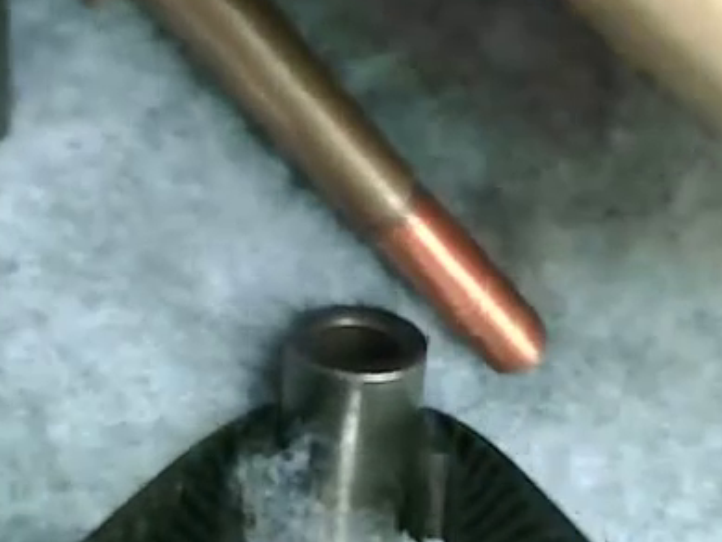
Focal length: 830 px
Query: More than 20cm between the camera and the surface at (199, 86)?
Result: No.
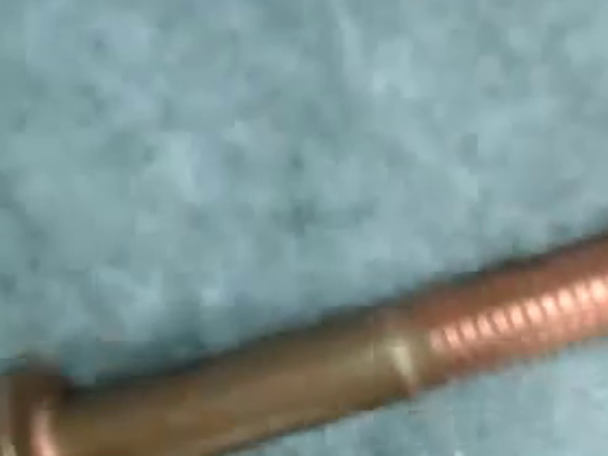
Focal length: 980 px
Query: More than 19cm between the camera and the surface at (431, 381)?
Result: No.
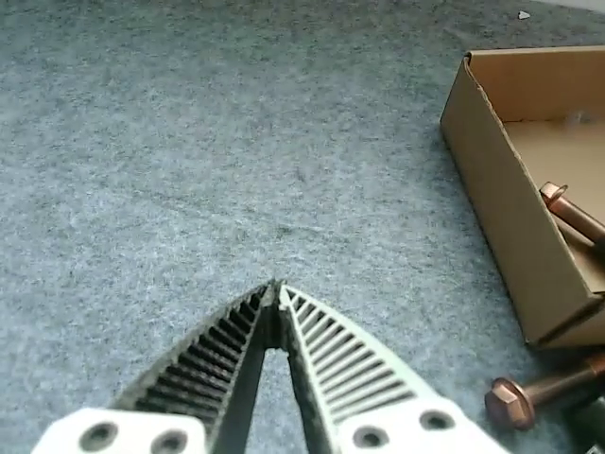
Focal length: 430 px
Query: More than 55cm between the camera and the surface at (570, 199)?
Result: No.
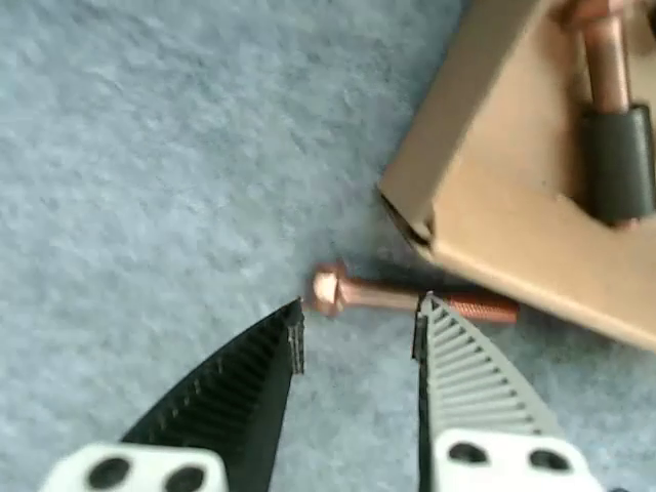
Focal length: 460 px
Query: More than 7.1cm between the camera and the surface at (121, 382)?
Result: Yes.
